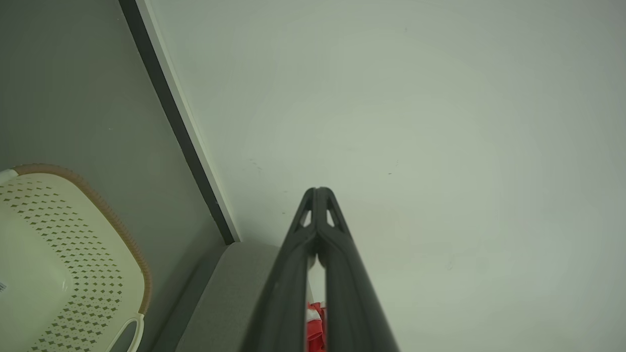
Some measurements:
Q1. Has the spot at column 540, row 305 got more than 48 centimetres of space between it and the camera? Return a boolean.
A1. True

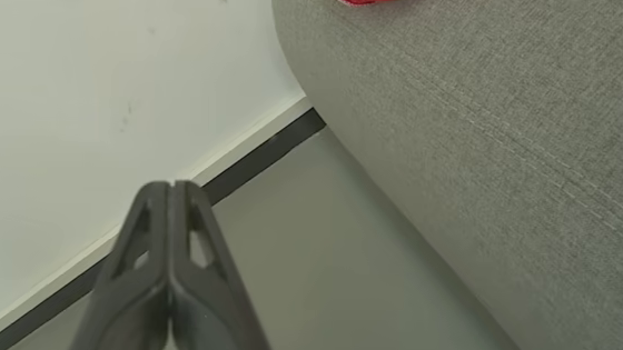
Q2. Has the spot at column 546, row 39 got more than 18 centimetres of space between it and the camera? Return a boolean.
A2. True

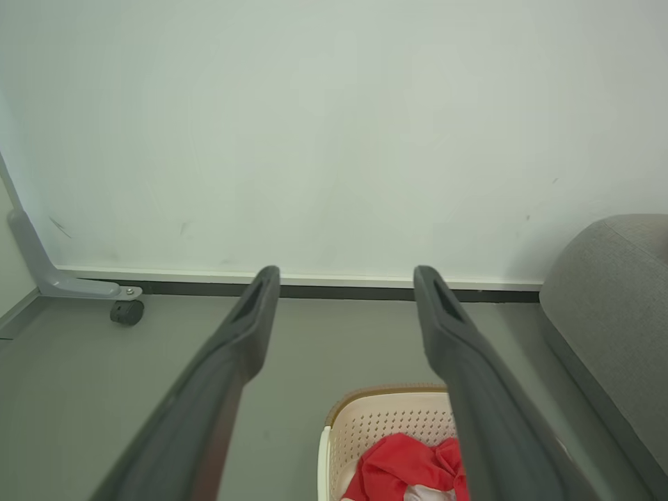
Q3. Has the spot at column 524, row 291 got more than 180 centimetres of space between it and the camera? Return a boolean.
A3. False

